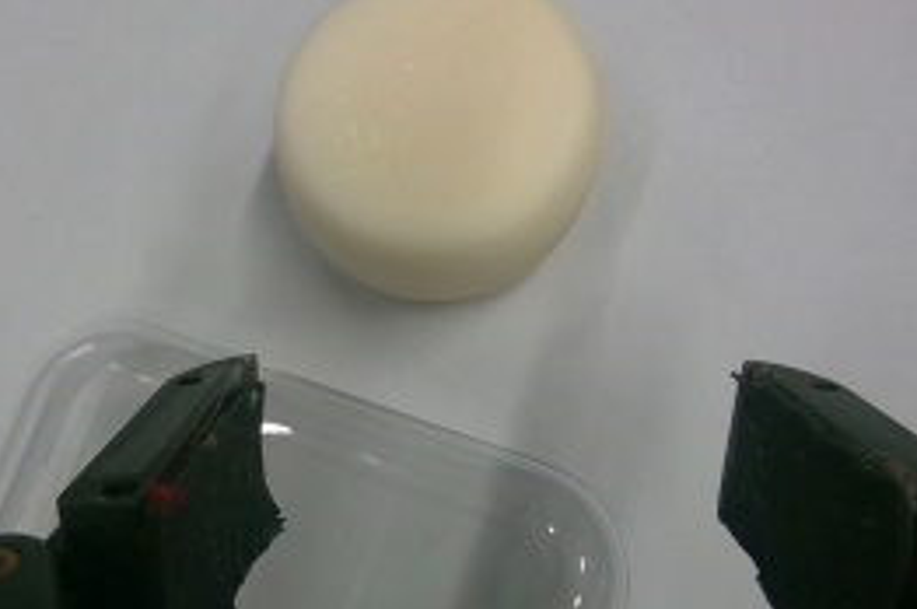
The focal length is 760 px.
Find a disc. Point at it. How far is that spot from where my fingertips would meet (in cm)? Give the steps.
Where the fingertips would meet: at (492, 439), depth ≈ 11.4 cm
Disc: at (439, 131), depth ≈ 14.2 cm
Forward = object depth − fingertip depth = 14.2 − 11.4 = 2.8 cm
Right of the fingertips ≈ -0.7 cm
Down from the fingertips ≈ -5.6 cm
Straight-line distance = √(forward² + right² + down²) = √(2.8² + (-0.7)² + (-5.6)²) = 6.3 cm
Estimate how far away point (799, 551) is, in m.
0.083
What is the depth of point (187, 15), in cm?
19.7
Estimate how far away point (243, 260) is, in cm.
18.2
